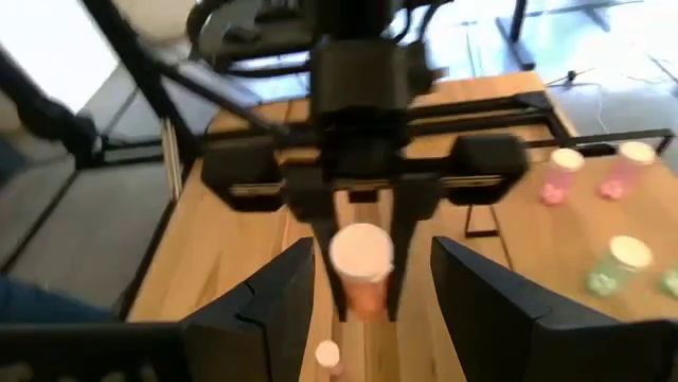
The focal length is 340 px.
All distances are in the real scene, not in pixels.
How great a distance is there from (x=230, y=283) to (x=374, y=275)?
442 mm

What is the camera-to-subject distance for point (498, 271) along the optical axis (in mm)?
80

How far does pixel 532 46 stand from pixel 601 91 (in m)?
0.62

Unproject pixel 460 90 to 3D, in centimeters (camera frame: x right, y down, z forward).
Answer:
(25.1, -22.1, 75.3)

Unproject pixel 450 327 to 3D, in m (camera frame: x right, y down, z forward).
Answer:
(0.028, 0.036, 0.091)

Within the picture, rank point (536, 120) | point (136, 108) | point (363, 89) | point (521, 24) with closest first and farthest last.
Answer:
point (363, 89) < point (536, 120) < point (521, 24) < point (136, 108)

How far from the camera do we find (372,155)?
0.619 ft

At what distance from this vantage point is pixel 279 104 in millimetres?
830

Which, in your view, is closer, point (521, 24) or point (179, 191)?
point (179, 191)

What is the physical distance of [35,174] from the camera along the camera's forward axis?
215.5cm

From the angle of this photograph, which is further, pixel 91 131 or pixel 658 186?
pixel 91 131

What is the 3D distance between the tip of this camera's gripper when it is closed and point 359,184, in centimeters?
9.3

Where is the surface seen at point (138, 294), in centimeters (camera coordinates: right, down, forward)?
(-32.9, 16.3, 53.8)

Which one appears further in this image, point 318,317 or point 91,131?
point 91,131

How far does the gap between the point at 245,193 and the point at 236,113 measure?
18.93 inches

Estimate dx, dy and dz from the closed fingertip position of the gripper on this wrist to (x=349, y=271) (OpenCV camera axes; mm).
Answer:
(-9, 15, 36)

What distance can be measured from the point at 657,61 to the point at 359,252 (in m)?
2.81

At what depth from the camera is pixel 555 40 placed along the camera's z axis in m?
2.37

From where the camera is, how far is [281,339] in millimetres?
66

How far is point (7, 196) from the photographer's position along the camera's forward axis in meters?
2.05

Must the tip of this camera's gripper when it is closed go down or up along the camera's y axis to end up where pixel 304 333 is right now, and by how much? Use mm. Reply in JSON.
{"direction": "down", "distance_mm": 18}

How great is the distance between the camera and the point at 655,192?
351mm

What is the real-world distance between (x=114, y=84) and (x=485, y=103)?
10.715ft

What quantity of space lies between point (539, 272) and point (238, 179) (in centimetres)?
28.5

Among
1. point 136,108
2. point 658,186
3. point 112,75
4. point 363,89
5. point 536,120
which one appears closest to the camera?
point 363,89

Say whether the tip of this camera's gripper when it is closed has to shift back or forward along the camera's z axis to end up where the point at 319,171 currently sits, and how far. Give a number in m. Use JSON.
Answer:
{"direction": "forward", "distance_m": 0.086}

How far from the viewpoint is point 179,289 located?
1.753 feet
